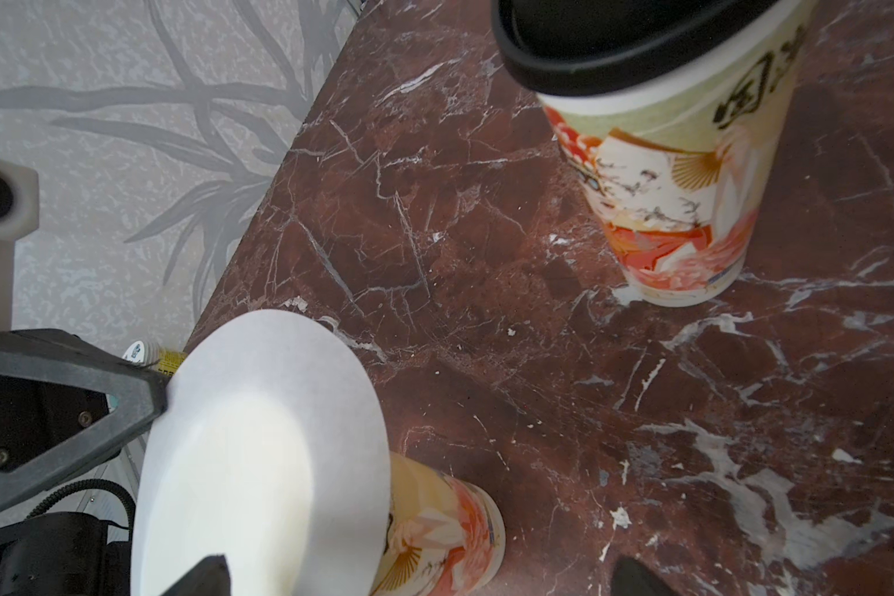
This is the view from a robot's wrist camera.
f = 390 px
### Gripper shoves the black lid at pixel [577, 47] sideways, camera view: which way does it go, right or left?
Right

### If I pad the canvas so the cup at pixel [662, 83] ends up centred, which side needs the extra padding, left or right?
Right

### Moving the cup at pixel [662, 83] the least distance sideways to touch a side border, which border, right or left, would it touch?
Right

